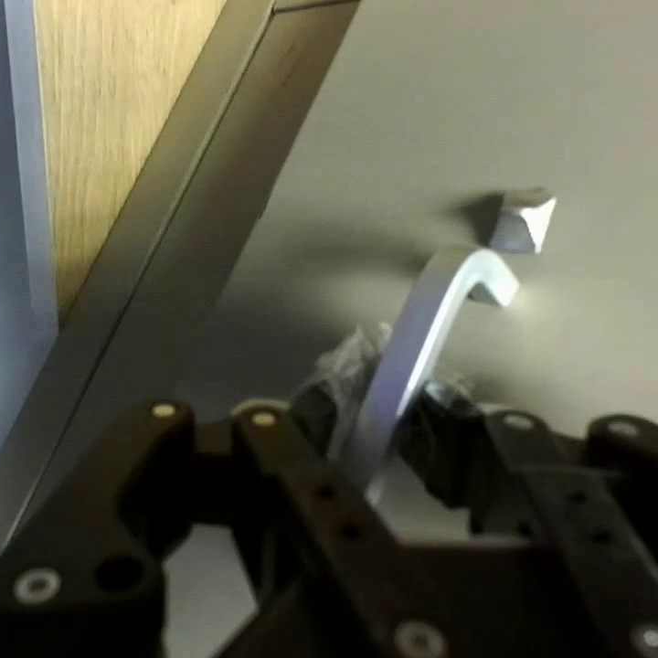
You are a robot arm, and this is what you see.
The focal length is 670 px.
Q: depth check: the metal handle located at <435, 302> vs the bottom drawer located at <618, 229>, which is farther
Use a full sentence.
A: As for the metal handle located at <435, 302> and the bottom drawer located at <618, 229>, the farther away is the bottom drawer.
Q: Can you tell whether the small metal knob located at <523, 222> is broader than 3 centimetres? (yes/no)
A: No.
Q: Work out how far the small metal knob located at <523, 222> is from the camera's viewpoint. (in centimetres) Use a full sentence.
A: In camera coordinates, the small metal knob located at <523, 222> has a depth of 18.0 centimetres.
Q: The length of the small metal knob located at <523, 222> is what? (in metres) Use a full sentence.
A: The longest visible dimension of the small metal knob located at <523, 222> is 0.020 metres.
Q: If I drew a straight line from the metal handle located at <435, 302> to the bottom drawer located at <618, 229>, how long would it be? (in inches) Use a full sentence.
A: The bottom drawer located at <618, 229> lies at a distance from the metal handle located at <435, 302> of about 2.5 inches.
